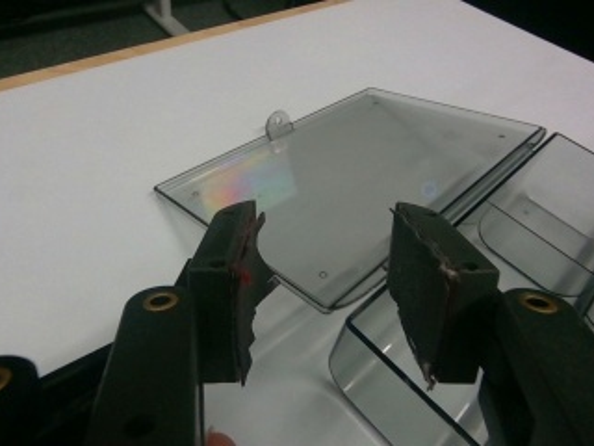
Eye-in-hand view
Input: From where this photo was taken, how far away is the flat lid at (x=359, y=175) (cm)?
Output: The flat lid at (x=359, y=175) sits about 25.0 centimetres away.
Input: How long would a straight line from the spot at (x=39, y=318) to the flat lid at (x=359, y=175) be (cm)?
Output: Estimated: 18.2 centimetres.
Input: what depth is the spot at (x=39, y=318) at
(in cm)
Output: The camera is 16.1 centimetres from the spot at (x=39, y=318).
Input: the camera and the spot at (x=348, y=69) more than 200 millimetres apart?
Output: yes
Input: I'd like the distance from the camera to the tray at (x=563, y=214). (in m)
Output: 0.245 metres from the camera.
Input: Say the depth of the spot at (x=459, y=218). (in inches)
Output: 6.7 inches, roughly.
